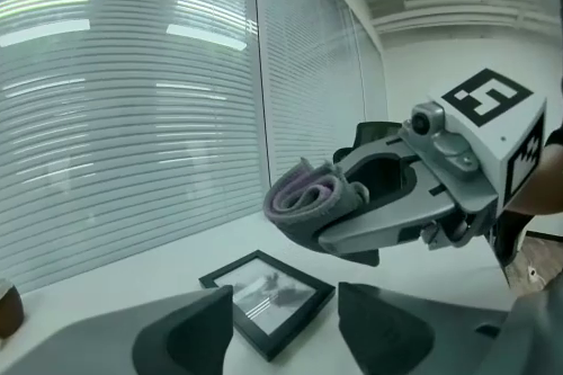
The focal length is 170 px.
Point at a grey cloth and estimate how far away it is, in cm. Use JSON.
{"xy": [309, 197], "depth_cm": 11.0}
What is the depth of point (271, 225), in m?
0.444
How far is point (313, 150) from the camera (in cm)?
75.9
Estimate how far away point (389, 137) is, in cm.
14.5
